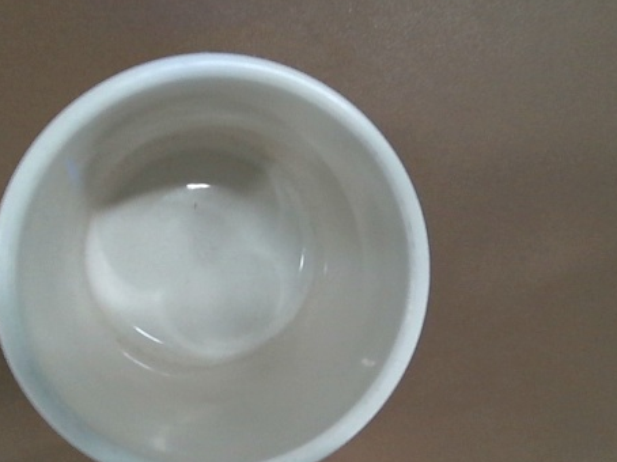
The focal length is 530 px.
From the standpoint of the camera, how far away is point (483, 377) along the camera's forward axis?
215mm

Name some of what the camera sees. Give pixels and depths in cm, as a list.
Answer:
- white mug (211,268): 18.1 cm

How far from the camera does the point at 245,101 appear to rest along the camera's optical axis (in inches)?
5.20

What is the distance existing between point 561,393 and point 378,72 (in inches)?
5.92

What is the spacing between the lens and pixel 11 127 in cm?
18.4

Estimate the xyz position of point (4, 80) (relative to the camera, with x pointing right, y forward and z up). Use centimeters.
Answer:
(-10.8, 18.3, 5.3)

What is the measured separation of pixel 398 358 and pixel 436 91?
0.117 meters

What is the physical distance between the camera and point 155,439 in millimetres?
123

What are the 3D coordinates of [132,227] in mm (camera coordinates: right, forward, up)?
(-60, 175, 1)

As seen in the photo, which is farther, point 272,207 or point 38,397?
point 272,207

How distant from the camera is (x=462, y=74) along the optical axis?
20.5 centimetres

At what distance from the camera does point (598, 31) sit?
211 mm

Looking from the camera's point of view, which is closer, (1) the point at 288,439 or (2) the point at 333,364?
(1) the point at 288,439

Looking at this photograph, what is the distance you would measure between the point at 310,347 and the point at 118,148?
8.2 centimetres

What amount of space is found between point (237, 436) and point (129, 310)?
6.7 centimetres

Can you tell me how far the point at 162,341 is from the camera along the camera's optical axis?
0.178 m

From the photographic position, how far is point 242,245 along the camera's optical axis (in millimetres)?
182

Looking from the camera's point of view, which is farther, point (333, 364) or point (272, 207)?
point (272, 207)
